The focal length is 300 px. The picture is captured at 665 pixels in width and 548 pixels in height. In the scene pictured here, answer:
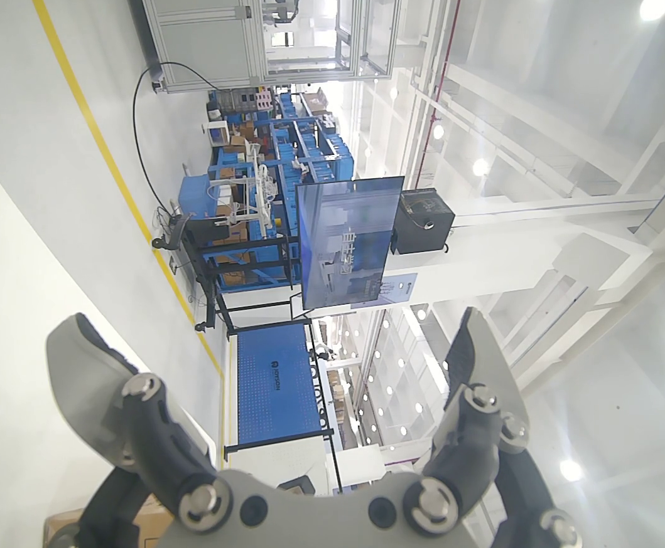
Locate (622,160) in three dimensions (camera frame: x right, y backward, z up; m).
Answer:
(3.789, -3.923, 1.491)

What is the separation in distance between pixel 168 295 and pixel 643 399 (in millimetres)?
5994

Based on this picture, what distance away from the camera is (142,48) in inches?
88.86

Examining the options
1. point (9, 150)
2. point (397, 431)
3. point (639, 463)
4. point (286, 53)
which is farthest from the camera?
point (397, 431)

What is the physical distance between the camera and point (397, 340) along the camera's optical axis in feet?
21.400

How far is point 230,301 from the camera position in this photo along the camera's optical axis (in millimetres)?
3543

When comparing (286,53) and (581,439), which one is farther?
(581,439)

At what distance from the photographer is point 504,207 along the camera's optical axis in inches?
155.84

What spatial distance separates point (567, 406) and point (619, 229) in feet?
10.352

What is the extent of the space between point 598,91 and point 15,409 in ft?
19.421

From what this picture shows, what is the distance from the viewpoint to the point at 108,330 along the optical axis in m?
0.403

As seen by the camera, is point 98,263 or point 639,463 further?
point 639,463

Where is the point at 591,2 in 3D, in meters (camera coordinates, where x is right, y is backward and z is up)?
(3.331, -3.769, 3.501)

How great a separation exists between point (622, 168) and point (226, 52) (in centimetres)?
488.7

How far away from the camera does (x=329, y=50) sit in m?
3.231

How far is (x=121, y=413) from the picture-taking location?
7.5 cm

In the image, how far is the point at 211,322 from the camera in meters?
2.835

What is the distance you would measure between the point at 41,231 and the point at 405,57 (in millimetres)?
6222

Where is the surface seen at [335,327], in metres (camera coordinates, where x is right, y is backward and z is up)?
(0.054, -6.577, -1.183)

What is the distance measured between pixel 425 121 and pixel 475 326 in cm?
637.6

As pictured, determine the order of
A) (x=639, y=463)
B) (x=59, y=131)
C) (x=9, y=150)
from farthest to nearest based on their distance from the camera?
(x=639, y=463), (x=59, y=131), (x=9, y=150)

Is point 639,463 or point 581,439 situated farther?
point 581,439

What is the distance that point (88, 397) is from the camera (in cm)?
7.5
